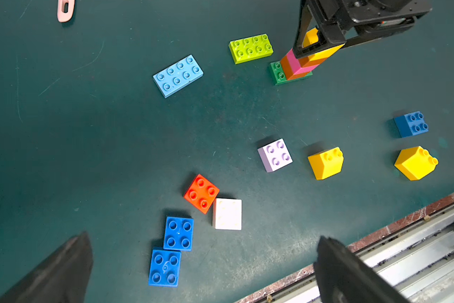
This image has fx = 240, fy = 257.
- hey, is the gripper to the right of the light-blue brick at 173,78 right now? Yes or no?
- Yes
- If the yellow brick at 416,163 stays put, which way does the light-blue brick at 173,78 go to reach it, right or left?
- Right
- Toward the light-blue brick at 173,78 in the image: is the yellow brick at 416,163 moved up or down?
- Up
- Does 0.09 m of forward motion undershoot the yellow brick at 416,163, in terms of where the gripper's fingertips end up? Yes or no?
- Yes
